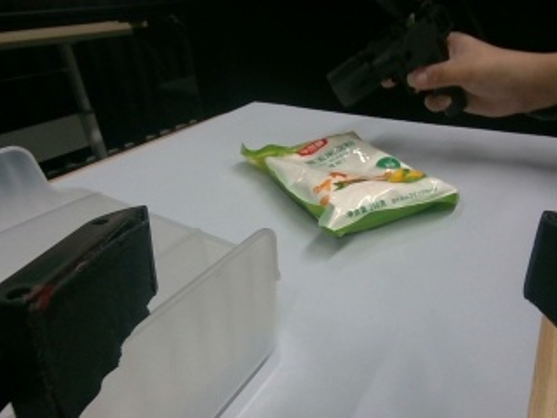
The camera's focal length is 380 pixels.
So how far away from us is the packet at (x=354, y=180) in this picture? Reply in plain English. Looks like 32.7 cm.
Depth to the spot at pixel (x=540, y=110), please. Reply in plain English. Depth: 35.8 cm.
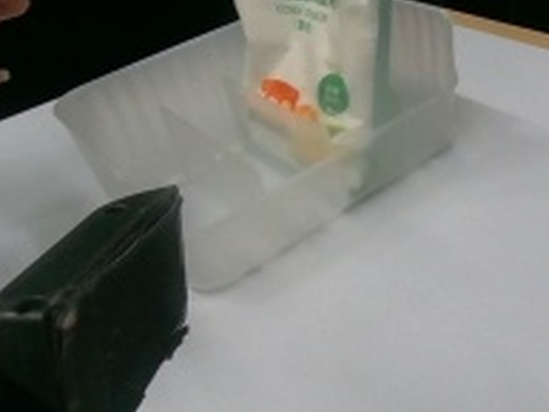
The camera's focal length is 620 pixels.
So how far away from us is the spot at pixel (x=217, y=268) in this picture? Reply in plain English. Looks like 34.9 cm.
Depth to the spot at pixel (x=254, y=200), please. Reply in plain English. Depth: 33.8 cm.
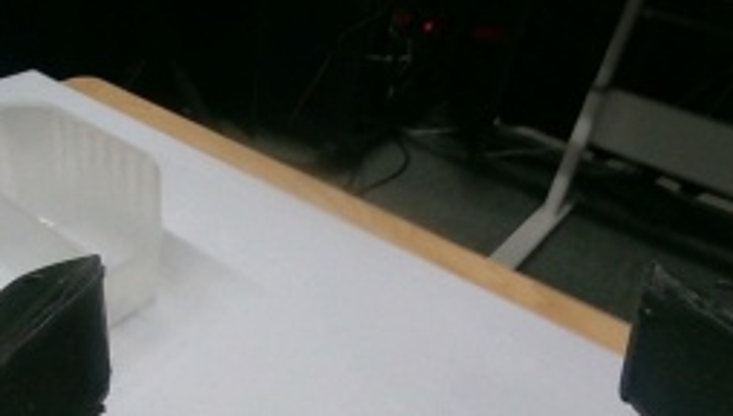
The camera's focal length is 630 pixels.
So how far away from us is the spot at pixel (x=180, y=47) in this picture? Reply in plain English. Looks like 168.1 cm.
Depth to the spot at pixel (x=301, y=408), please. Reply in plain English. Depth: 34.1 cm.
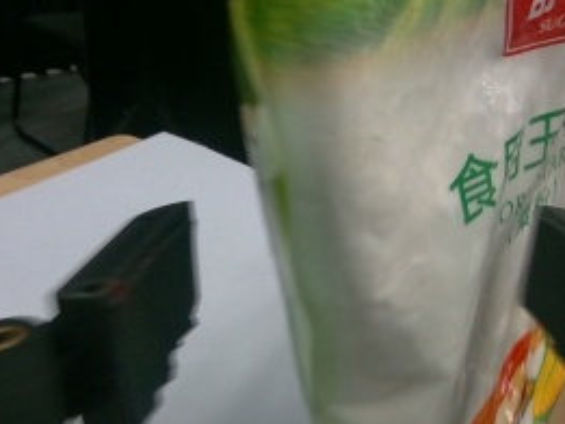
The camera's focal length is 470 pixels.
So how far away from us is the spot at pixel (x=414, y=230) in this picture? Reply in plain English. Looks like 7.5 cm.
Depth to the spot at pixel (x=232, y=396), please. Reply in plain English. Depth: 31.2 cm.
